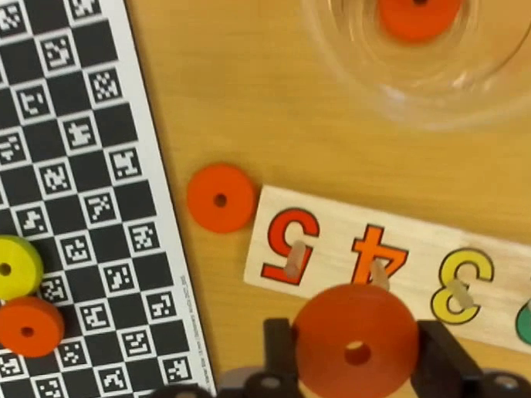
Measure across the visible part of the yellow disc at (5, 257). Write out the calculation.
True size ≈ 3.5 cm
Endpoints: (0, 235), (16, 298)
Size in pixels = √((16 - 0)² + (298 - 235)²) = 65 px
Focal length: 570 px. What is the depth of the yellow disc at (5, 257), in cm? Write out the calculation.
Depth = focal length × true size / size in pixels = 570 × 3.5 / 65 = 30.7 cm
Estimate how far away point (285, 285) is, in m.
0.303
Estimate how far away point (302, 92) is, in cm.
28.4
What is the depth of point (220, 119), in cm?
29.4
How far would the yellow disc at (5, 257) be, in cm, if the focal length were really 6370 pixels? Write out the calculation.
Depth = focal length × true size / size in pixels = 6370 × 3.5 / 65 = 343.0 cm
